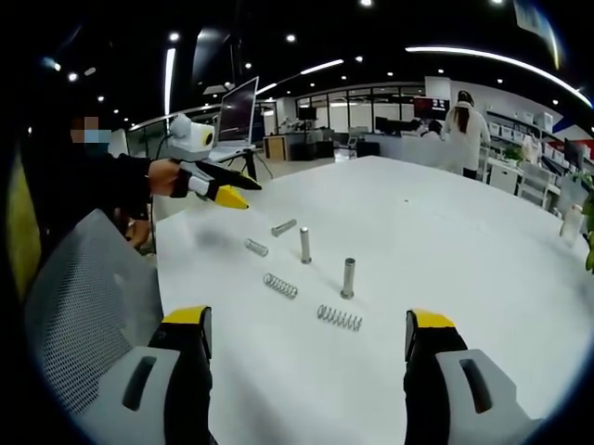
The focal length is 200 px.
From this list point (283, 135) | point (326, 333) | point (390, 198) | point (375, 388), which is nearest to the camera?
point (375, 388)

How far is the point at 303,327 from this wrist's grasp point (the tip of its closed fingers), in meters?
0.091

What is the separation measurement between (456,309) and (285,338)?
21.7cm

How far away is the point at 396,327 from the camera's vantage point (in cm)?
18.3

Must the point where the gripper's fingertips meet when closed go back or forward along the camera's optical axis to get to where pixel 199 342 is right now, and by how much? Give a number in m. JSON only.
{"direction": "back", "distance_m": 0.054}

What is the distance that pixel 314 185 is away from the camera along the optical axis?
0.644 metres

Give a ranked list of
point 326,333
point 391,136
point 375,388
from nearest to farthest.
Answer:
1. point 375,388
2. point 326,333
3. point 391,136

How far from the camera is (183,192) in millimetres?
300

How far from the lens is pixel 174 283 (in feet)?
0.883

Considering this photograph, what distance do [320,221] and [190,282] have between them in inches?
11.17

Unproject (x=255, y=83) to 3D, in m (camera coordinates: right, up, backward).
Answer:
(-0.158, 0.458, -0.496)

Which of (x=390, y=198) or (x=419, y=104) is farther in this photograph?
(x=419, y=104)

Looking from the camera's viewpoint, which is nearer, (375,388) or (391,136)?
(375,388)

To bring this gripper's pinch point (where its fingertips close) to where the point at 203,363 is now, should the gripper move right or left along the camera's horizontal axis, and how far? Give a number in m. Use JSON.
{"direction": "left", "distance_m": 0.053}

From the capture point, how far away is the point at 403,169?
32.30 inches

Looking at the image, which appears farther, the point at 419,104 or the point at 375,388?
the point at 419,104

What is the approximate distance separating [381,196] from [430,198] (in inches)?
6.10

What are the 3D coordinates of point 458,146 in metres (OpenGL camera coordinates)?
(1.148, 0.605, -1.053)

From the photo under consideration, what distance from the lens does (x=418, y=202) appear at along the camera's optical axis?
47.6 cm

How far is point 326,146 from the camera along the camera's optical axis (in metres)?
4.749

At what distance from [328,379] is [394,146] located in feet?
15.404

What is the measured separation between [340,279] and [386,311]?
0.268 ft

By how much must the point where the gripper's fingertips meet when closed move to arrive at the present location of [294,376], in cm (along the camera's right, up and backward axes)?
(-1.4, -8.2, -2.3)

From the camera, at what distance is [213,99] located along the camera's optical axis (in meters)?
4.495

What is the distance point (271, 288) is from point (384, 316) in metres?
0.153

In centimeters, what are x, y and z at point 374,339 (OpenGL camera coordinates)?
(7.4, -12.1, -17.6)

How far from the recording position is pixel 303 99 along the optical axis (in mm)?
5547
